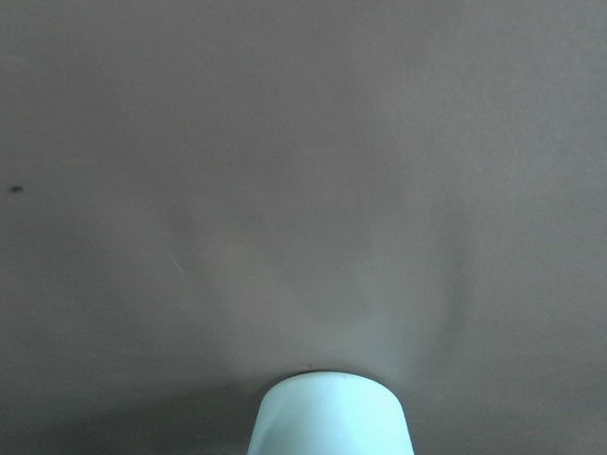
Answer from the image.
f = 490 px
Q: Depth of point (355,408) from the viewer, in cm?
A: 17.2cm.
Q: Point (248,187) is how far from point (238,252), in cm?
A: 2.5cm.
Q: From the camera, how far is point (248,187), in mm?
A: 129mm.
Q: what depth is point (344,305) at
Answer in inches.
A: 6.3in.
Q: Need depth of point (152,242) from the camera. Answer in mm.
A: 144mm.
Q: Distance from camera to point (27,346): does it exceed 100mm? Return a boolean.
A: True
